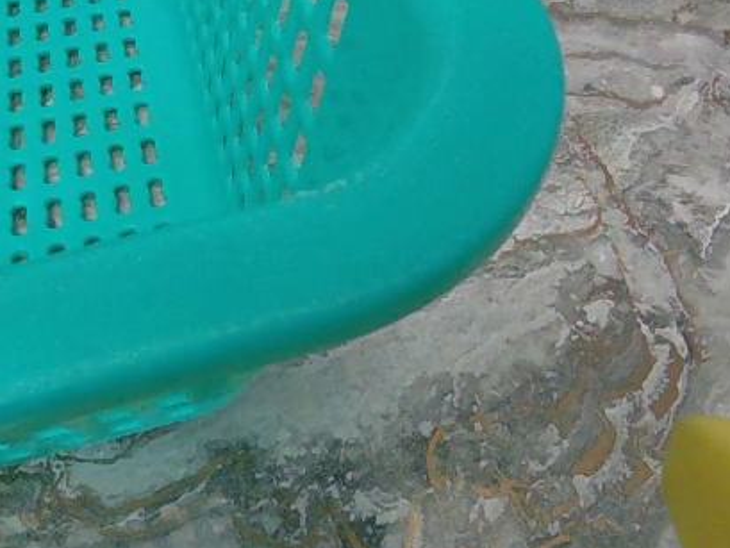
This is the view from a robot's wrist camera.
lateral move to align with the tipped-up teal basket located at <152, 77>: left 5.0 centimeters
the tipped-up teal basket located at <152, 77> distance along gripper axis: 13.9 centimeters
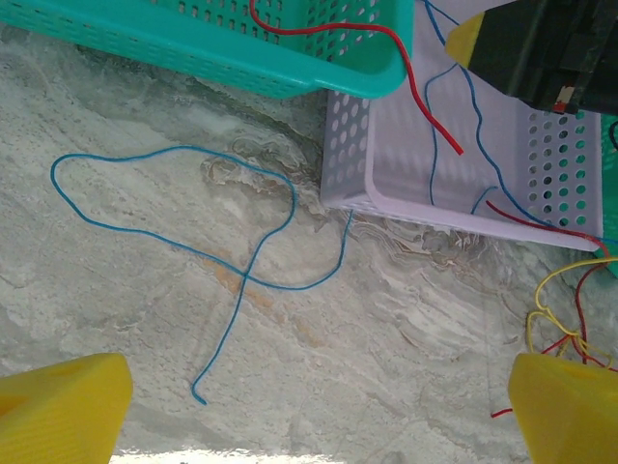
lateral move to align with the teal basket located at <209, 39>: left 5.0 centimeters
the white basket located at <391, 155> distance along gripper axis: 26.7 centimeters
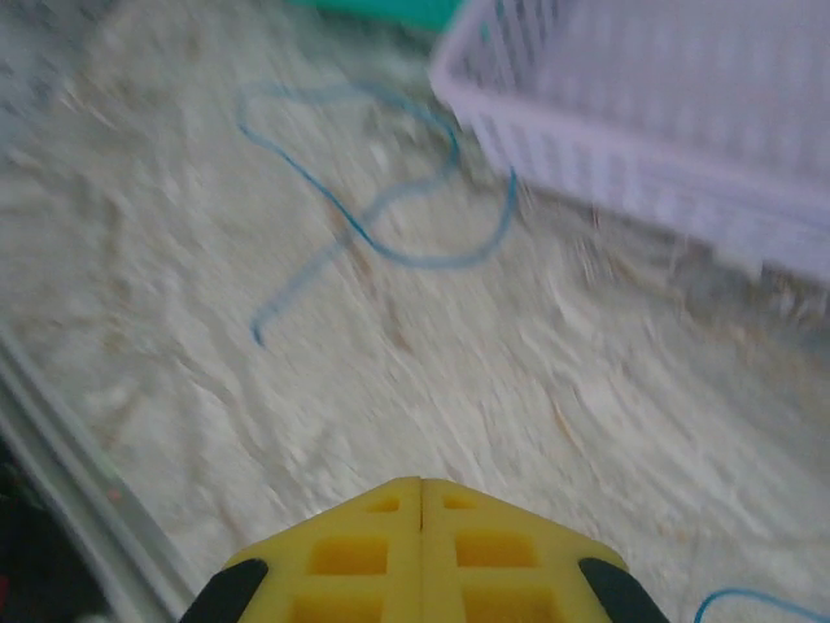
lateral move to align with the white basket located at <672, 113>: right 13.0 centimeters
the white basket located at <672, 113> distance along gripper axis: 20.4 centimeters
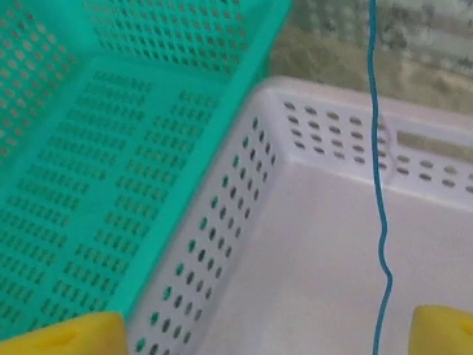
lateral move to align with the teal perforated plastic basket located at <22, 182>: left 20.6 centimeters
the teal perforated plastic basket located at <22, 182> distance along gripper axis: 30.9 centimeters
